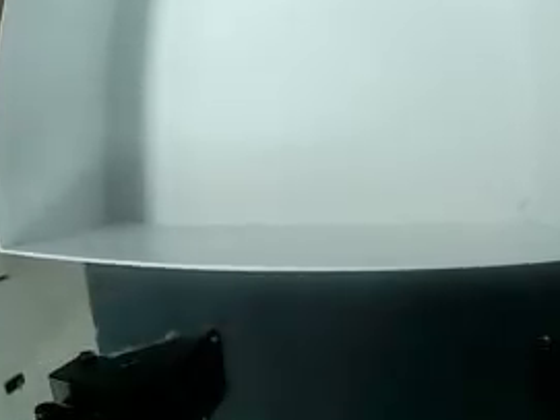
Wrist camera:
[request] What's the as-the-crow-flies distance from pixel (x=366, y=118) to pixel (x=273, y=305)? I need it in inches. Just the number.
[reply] 6.7
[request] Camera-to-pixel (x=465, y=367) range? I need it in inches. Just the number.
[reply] 13.3
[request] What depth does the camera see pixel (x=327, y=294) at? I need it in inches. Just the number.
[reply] 14.0
